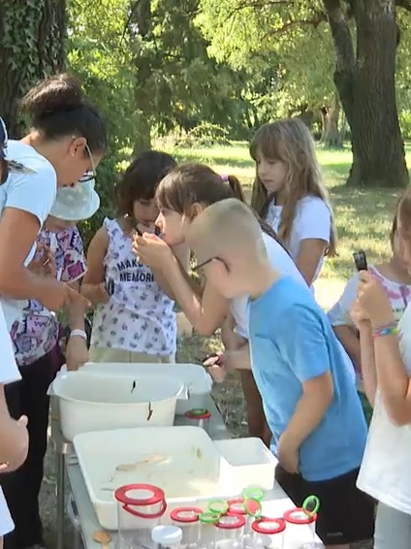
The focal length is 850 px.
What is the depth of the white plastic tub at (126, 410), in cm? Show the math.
Opposite edges: (58, 408), (185, 387)
True size ~ 36.7 cm
Size in pixels = sqrt((185 - 58)**2 + (408 - 387)**2) = 129 px
Distance from the camera = focal length * true size / size in pixels = 850 * 36.7 / 129 = 241.8 cm
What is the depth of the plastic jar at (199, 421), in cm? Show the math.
Opposite edges: (184, 415), (211, 415)
True size ~ 7.7 cm
Size in pixels = 211 - 184 = 27 px
Distance from the camera = focal length * true size / size in pixels = 850 * 7.7 / 27 = 242.4 cm
